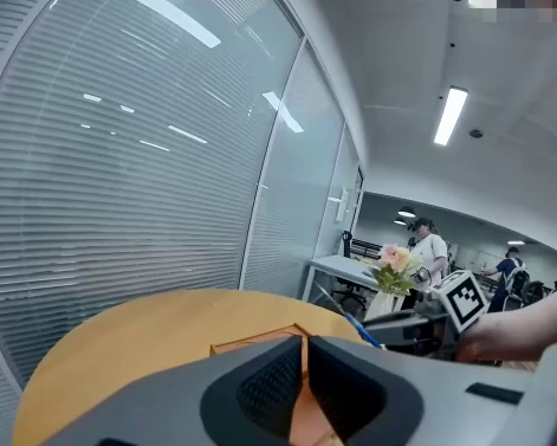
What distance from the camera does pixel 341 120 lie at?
1.818m

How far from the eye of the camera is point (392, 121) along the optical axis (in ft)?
9.688

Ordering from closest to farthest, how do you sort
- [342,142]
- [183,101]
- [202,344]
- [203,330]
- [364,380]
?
[364,380], [202,344], [203,330], [183,101], [342,142]

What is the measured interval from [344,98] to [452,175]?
9.922 feet

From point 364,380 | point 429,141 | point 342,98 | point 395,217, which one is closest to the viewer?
point 364,380

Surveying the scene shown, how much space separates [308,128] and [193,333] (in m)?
1.418

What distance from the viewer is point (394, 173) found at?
11.234 feet

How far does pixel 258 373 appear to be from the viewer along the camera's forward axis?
61 millimetres

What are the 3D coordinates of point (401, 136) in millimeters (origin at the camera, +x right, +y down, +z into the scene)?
(2587, -1975, 3246)

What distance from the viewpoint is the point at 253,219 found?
3.302 feet

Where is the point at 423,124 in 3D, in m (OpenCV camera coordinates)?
(2.656, -1.981, 2.604)

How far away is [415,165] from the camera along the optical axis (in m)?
3.187

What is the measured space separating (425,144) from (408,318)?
175.91 inches

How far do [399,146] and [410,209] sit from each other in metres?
1.793

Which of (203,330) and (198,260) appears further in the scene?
(198,260)

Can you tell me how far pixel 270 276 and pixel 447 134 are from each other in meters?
2.979

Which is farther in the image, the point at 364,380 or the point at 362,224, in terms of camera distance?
the point at 362,224

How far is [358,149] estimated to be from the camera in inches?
103.69

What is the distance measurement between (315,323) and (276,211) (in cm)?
75.8

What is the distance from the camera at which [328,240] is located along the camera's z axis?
2258 millimetres

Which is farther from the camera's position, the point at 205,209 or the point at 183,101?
the point at 205,209

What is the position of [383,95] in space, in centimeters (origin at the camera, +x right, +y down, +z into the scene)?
(168.8, -223.6, 245.5)

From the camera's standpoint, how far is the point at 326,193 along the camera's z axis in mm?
1885
